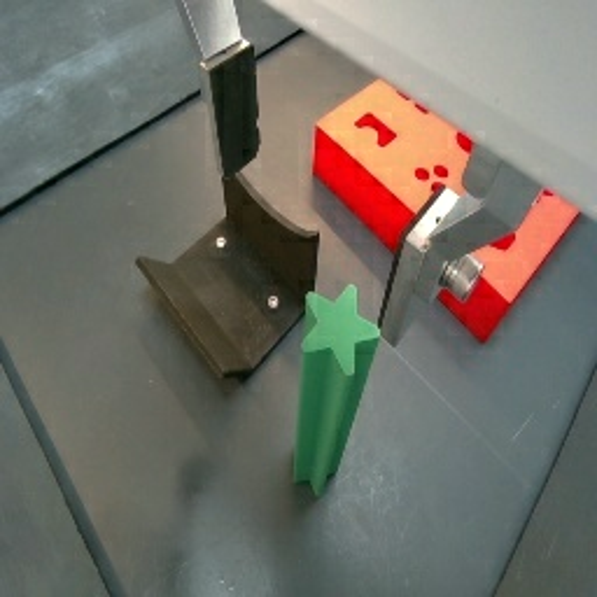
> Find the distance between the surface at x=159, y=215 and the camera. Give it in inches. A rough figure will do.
About 15 in from the camera.
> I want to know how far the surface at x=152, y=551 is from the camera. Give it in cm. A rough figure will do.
25 cm.
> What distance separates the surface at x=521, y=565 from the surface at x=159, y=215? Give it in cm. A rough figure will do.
I get 39 cm.
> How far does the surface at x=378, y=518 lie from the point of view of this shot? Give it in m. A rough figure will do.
It's about 0.26 m away.
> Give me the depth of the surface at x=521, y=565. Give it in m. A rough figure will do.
Estimated at 0.24 m.
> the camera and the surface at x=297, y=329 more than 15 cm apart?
yes
